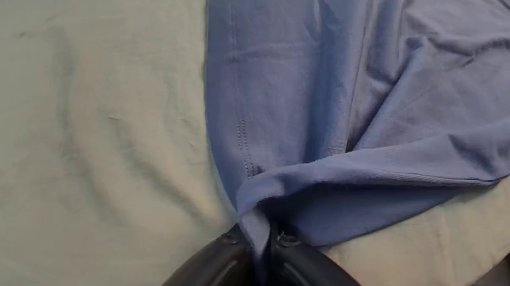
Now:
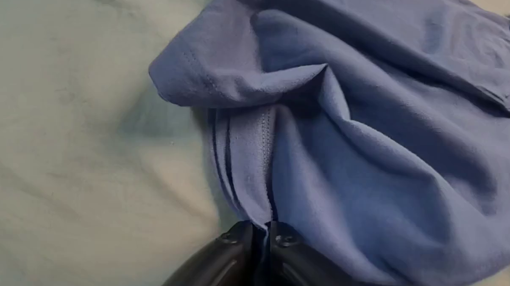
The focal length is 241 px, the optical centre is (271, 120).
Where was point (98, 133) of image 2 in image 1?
out of view
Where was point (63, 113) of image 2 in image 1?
out of view
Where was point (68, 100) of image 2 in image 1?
out of view
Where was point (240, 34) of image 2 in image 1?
out of view
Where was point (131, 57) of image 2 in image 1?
out of view
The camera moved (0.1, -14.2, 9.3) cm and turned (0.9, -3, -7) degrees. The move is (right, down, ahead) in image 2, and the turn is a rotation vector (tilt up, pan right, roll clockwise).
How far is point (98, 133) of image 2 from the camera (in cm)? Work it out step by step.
Same point in image 1: out of view, so can't triangulate
Depth ≈ 11.0 cm
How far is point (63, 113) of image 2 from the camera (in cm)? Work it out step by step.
Same point in image 1: out of view, so can't triangulate
Depth ≈ 11.3 cm
